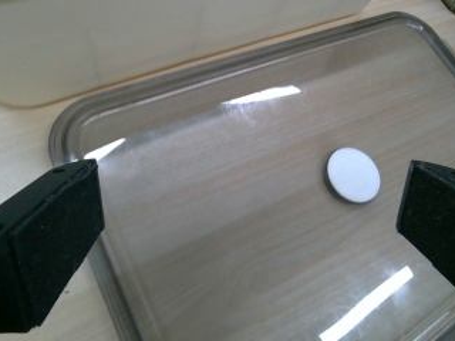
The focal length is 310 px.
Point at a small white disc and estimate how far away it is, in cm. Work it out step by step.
Pixel: (353, 174)
Edge pixels: (333, 154), (375, 196)
Size in the image = √((375 − 333)² + (196 − 154)²) = 59 px
Physical size ≈ 3.6 cm
Depth = focal length × physical size ÷ size in the image = 310 × 3.6 ÷ 59 = 18.9 cm
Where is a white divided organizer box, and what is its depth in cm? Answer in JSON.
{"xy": [41, 50], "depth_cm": 13.1}
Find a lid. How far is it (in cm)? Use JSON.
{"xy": [238, 257], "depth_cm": 16.2}
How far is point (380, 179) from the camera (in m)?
0.193
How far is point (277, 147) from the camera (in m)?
0.189
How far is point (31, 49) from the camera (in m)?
0.129
